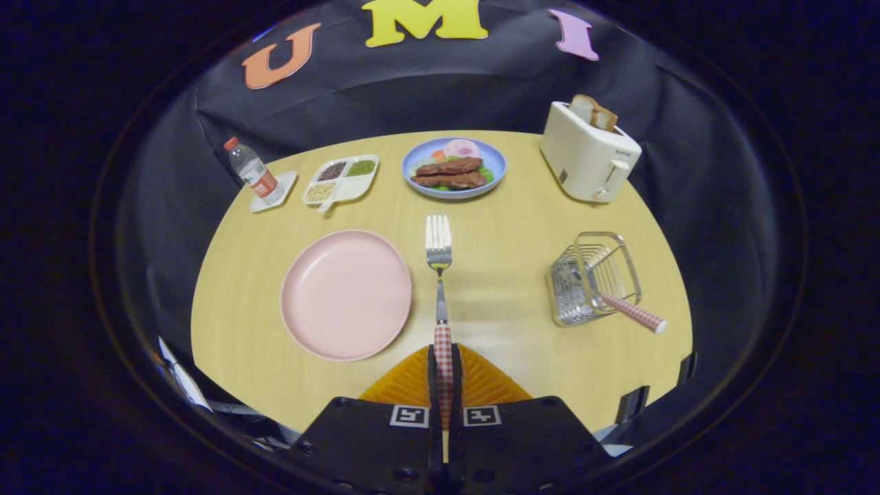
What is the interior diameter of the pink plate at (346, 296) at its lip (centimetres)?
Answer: 20 cm
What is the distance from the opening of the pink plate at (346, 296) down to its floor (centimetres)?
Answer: 2 cm
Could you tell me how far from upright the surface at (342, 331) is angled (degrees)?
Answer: 87°
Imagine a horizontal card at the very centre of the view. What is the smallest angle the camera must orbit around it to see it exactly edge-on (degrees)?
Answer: 59°
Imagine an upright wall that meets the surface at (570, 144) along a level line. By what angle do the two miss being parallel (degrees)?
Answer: 1°
